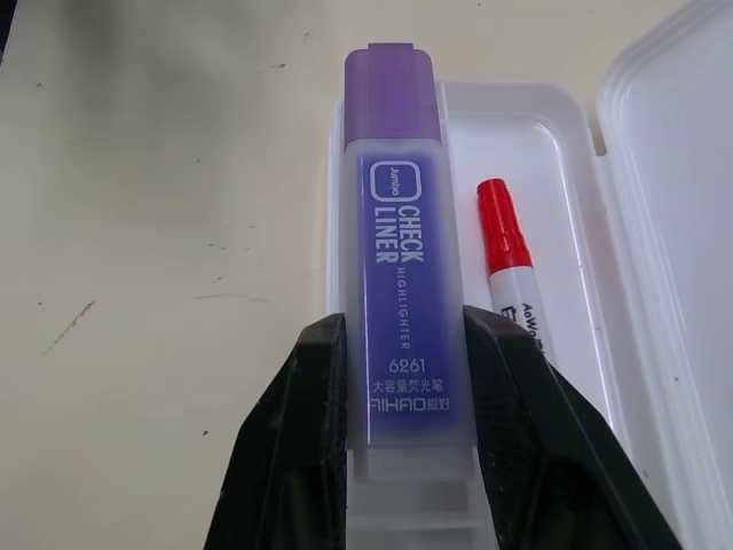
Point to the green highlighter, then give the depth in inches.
no green highlighter visible
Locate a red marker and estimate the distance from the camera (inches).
x=504, y=246, 5.9 inches
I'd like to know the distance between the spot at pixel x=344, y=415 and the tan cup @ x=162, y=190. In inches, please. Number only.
not in view
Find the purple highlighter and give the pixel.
x=394, y=230
